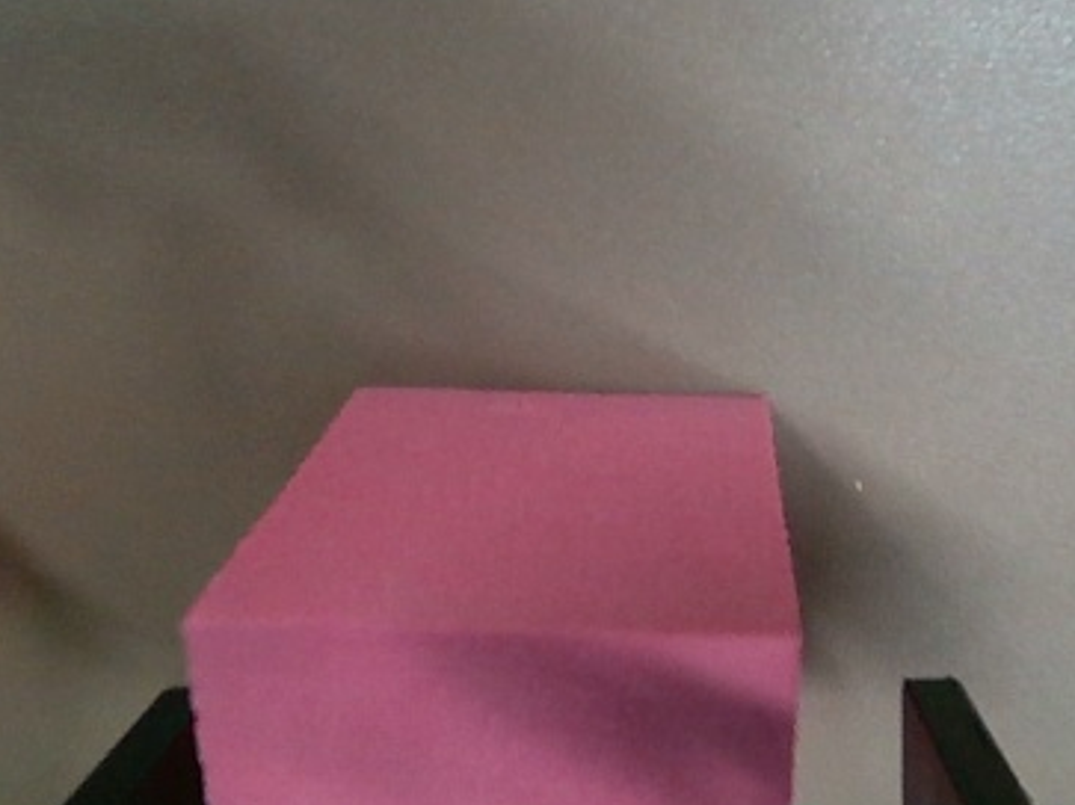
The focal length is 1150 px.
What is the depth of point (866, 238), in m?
0.15
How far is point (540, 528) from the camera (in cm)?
12.0
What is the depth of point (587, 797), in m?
0.11
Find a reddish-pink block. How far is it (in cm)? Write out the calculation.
Location: (496, 658)
Endpoints: (193, 688), (798, 688)
Size in the image = 798 - 193 = 605 px
Physical size ≈ 5.5 cm
Distance = focal length * physical size / size in the image = 1150 * 5.5 / 605 = 10.5 cm
